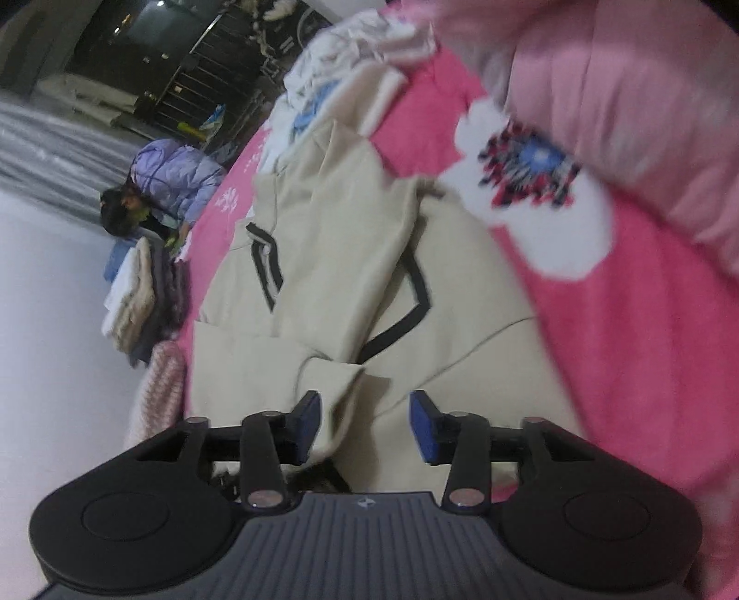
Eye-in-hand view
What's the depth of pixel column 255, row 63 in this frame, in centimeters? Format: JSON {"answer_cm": 237.0}
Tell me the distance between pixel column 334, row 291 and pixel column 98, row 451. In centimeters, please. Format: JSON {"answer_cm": 142.5}
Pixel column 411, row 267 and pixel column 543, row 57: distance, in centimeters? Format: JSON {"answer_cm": 19.5}
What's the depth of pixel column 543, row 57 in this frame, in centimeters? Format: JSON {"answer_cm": 13.9}
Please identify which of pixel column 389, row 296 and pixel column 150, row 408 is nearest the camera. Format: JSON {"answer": "pixel column 389, row 296"}
